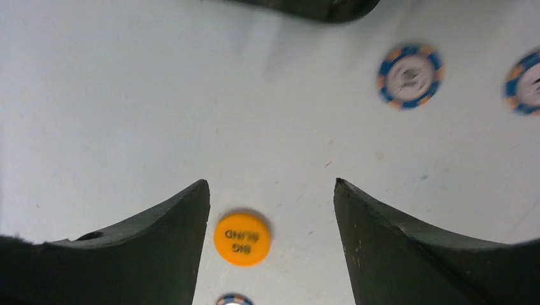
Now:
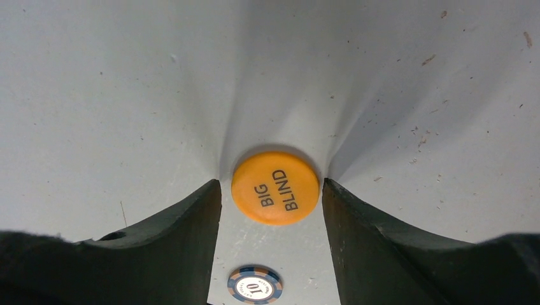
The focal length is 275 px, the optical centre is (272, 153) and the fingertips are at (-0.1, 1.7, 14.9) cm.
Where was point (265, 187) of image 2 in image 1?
[236, 238]
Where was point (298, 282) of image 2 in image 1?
out of view
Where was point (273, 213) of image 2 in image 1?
[242, 256]
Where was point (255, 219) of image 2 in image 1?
[231, 261]
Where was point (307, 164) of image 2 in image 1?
[263, 223]
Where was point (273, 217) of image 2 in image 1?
[243, 260]
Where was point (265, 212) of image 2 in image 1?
[237, 256]
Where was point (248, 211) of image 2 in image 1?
[227, 252]
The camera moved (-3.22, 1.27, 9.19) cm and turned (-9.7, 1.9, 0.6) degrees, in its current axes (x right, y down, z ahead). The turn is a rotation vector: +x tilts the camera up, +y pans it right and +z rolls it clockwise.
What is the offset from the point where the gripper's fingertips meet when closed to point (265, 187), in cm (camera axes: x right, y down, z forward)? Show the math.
Same point in image 1: (236, 238)
Lens distortion: small
With the camera's turn undone = (236, 238) rotated by (9.7, -1.9, -0.6) degrees = (229, 190)
Shift in x = 229 - 265 = -36 px
Pixels from centre = 229 - 272 = -43 px
Depth = (focal length * move right - pixels from centre * move ahead) / shift = (275 * (-3.22) - (-43) * 9.19) / (-36) = (-885.5 - (-395.17)) / (-36) = -490.33 / (-36) = 13.6 cm
Right of the camera = (x - centre x) * depth / focal length = (265 - 272) * 13.6 / 275 = -0.3 cm
Down from the camera = (y - centre y) * depth / focal length = (187 - 153) * 13.6 / 275 = 1.7 cm
From the fingertips = (right, down, depth) - fingertips = (-0.3, 1.7, 13.6) - (-0.1, 1.7, 14.9) = (-0.2, 0.0, -1.3) cm
Between the fingers? maybe
